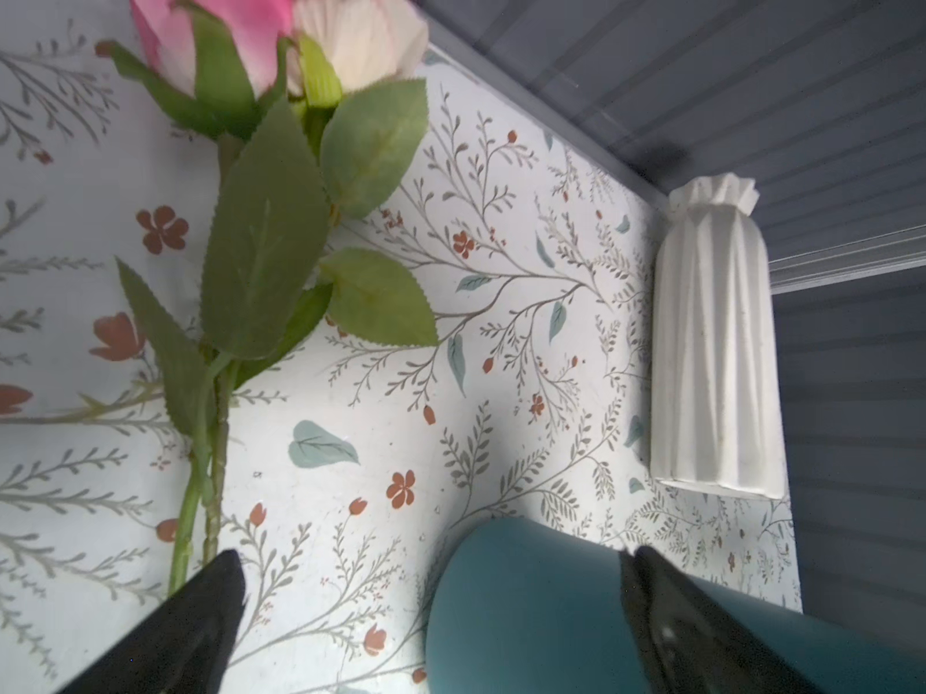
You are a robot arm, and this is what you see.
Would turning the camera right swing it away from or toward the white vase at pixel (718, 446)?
Toward.
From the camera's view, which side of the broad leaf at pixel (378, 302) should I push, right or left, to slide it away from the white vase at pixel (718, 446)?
Right.
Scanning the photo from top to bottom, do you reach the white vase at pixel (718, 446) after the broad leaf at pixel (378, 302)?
Yes.
